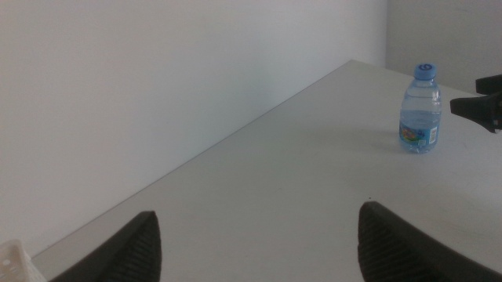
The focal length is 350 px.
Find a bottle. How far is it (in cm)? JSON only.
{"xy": [420, 109], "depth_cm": 58.9}
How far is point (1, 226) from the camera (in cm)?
59.1
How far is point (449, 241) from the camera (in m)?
0.50
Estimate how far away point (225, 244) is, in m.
0.58
